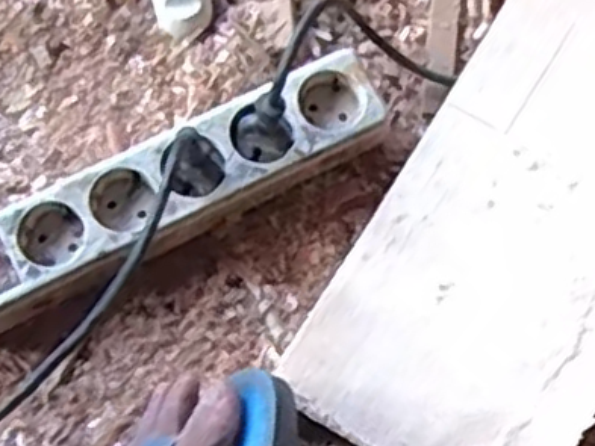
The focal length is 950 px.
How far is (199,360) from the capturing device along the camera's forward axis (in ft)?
1.787

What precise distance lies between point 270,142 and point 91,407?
18.4cm

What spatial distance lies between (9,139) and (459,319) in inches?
11.71

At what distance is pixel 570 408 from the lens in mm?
513

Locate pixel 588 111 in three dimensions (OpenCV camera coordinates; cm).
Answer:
(16.8, -6.5, 56.1)

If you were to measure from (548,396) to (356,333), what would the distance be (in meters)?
0.108

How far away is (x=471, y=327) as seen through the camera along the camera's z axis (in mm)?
527

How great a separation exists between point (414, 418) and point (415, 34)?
0.830 feet

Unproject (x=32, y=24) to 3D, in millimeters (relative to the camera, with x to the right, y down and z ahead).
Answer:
(-171, -128, 604)

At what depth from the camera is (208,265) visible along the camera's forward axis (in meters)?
0.567

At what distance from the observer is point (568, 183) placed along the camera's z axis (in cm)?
55.2

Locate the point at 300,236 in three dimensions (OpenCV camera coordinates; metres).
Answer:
(0.001, 0.008, 0.570)

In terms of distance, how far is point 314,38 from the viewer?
600 millimetres

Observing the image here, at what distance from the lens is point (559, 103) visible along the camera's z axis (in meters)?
0.562

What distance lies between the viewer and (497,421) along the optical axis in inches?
20.12

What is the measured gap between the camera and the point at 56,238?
544mm
